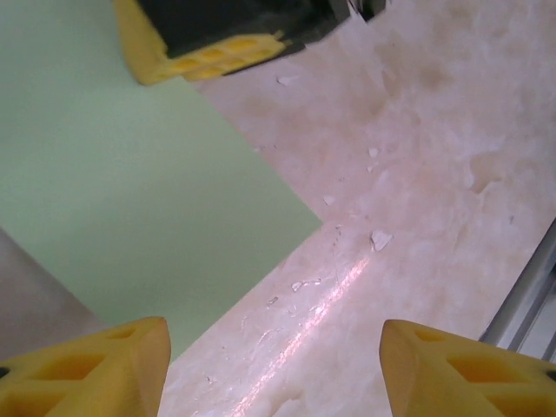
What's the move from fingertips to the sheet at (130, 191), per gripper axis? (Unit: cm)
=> Left by 5.8 centimetres / up by 2.0 centimetres / forward by 5.6 centimetres
